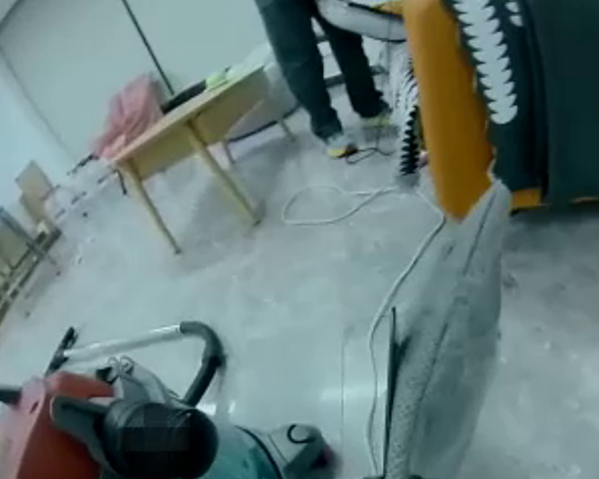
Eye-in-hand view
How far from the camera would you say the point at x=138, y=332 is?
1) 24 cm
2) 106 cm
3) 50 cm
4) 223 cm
2
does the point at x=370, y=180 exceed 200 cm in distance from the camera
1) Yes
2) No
2
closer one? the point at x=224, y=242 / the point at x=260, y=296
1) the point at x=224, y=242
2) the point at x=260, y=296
2
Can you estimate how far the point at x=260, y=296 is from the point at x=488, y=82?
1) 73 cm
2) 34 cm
1
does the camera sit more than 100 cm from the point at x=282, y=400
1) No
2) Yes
1
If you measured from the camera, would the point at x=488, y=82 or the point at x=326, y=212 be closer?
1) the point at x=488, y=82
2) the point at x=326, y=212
1
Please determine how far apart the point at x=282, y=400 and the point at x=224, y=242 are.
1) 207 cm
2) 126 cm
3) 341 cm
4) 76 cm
4
